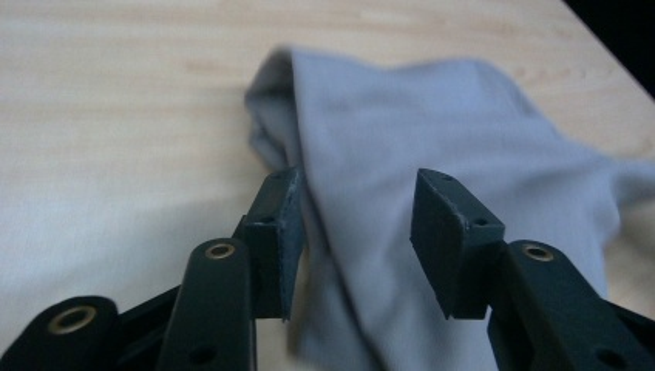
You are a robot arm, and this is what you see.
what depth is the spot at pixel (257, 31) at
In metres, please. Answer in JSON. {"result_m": 0.217}
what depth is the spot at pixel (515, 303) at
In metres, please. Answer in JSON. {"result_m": 0.061}
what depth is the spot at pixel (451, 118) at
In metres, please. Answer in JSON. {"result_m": 0.183}
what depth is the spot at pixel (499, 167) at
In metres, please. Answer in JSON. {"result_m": 0.174}
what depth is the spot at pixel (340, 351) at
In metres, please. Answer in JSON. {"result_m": 0.100}
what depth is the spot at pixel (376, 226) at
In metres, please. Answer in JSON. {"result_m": 0.115}
